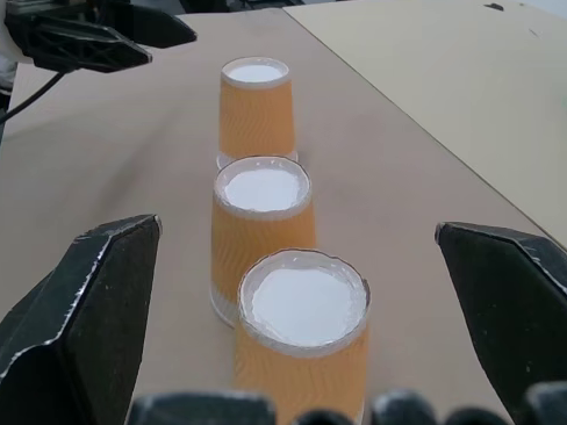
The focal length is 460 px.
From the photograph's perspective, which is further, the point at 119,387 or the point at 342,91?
the point at 342,91

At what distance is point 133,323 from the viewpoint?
7.8 centimetres

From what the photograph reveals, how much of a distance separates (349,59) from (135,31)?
0.32 metres

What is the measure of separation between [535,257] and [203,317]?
0.22 metres

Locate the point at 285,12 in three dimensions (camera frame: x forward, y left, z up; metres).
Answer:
(0.738, -0.003, 0.327)

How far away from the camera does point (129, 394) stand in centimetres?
7.6

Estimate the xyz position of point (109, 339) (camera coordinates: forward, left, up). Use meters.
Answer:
(0.069, 0.026, -0.019)

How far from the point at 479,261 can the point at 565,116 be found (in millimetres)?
469

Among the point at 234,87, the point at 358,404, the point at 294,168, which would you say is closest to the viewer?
the point at 358,404

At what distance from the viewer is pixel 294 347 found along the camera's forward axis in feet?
0.54

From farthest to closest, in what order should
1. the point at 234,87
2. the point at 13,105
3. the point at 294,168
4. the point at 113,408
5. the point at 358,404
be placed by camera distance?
the point at 13,105, the point at 234,87, the point at 294,168, the point at 358,404, the point at 113,408

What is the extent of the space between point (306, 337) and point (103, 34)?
215 mm

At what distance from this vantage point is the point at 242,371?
0.643 feet

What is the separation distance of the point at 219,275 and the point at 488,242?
0.611 ft

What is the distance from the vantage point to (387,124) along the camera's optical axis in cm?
45.6

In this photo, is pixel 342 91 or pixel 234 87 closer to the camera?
pixel 234 87

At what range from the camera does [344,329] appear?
0.551 ft

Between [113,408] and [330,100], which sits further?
[330,100]

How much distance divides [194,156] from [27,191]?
137mm

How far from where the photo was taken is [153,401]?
0.05 m

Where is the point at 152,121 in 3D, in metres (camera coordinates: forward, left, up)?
(0.445, 0.128, 0.091)

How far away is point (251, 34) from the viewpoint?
0.66m

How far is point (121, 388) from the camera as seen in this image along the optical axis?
0.07 meters
